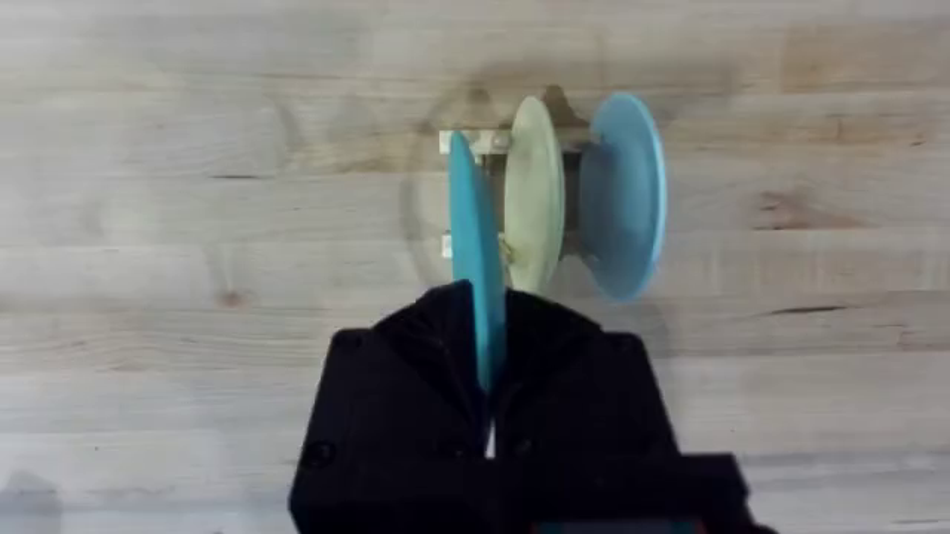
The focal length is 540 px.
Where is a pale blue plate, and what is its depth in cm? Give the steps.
Position in the image: (621, 214)
Edges: (622, 94), (622, 300)
Size in pixels = 300 - 94 = 206 px
Physical size ~ 10.9 cm
Depth = focal length * physical size / size in pixels = 540 * 10.9 / 206 = 28.6 cm
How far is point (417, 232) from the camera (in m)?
0.372
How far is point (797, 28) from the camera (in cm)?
35.2
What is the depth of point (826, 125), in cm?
36.2
